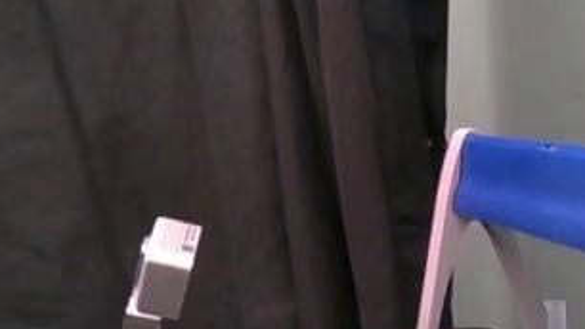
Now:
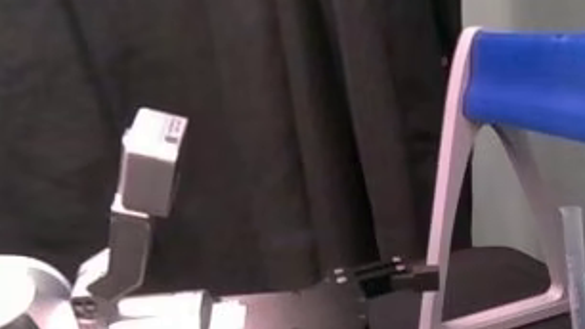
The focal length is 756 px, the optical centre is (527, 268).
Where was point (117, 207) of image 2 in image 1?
[131, 310]
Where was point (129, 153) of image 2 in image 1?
[148, 261]
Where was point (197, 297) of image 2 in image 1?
out of view
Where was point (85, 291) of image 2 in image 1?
out of view
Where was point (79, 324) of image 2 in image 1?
out of view
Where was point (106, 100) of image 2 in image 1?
[94, 175]
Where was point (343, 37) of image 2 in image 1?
[334, 123]
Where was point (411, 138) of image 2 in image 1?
[397, 221]
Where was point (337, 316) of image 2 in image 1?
out of view
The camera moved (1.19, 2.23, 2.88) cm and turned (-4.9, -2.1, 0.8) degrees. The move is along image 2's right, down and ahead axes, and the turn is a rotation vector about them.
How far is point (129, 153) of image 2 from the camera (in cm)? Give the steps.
In image 1: (148, 261)
Lens distortion: small
Corrected for the turn = (148, 261) rotated by (4.9, 2.1, -0.8) degrees = (180, 202)
Shift in x = 180 - 129 = 51 px
Pixels from centre = 180 - 527 = -347 px
Depth = (focal length * move right - pixels from centre * move ahead) / shift = (756 * 1.19 - (-347) * 2.88) / 51 = (899.64 - (-999.36)) / 51 = 1899 / 51 = 37.2 cm
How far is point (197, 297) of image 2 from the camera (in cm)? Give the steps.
In image 1: out of view, so can't triangulate
Depth ≈ 46.1 cm
